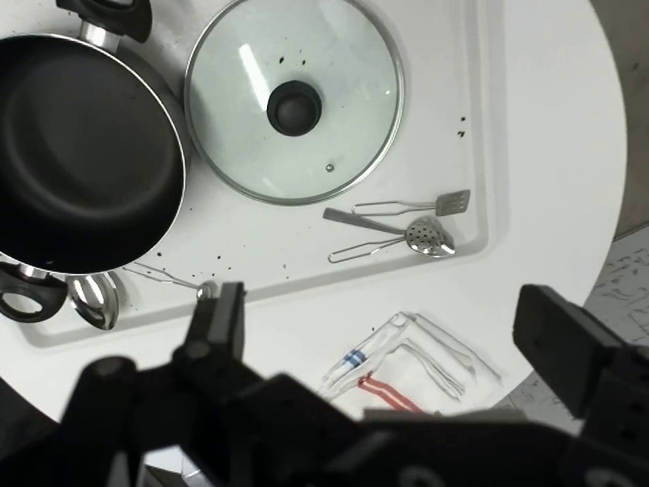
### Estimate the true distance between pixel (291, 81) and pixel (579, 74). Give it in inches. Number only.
12.8

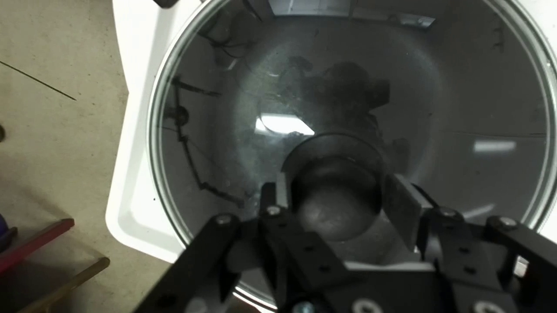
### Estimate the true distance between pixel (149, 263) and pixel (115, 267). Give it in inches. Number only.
6.5

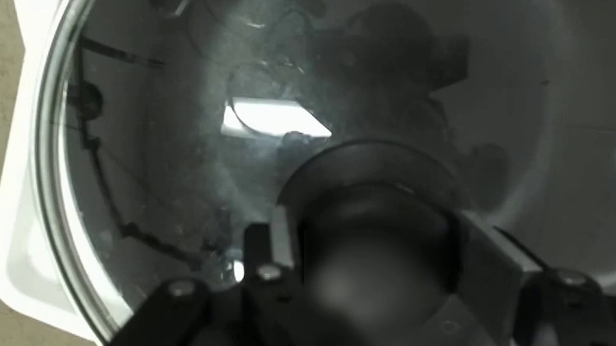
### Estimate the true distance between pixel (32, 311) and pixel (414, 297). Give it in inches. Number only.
11.4

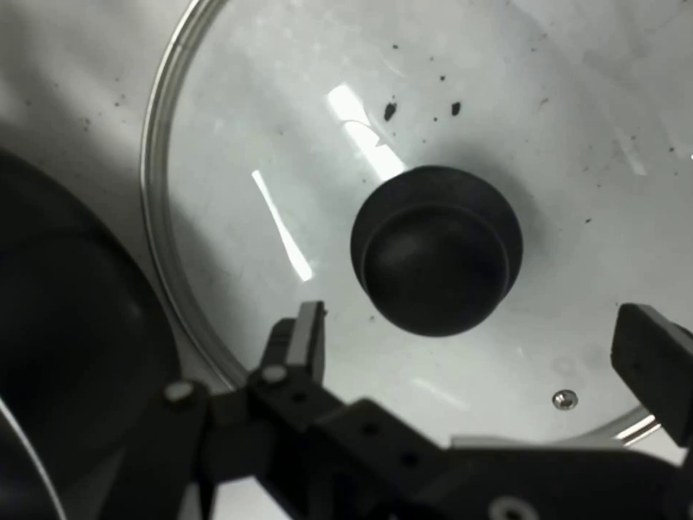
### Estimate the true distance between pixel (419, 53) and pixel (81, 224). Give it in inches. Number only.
5.8

